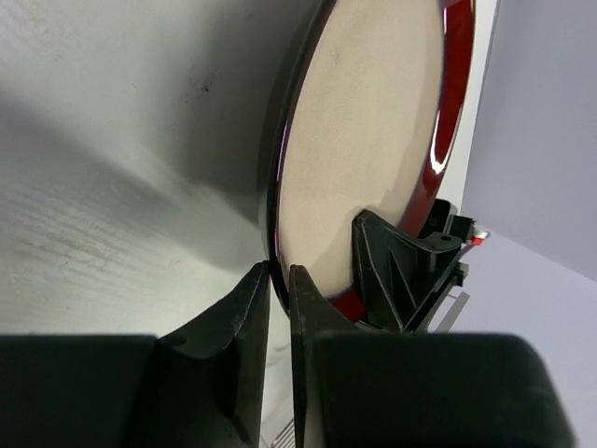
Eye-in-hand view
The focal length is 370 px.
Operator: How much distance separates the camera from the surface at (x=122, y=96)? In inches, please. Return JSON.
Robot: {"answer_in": 4.8}
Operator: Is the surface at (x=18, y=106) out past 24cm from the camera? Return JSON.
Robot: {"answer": false}
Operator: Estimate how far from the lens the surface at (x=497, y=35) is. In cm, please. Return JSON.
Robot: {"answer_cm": 43.1}
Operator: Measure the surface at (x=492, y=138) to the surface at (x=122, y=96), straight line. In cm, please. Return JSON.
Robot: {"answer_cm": 62.6}
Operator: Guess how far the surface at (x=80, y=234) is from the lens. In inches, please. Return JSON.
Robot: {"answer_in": 5.3}
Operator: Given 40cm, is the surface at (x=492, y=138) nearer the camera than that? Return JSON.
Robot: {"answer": false}
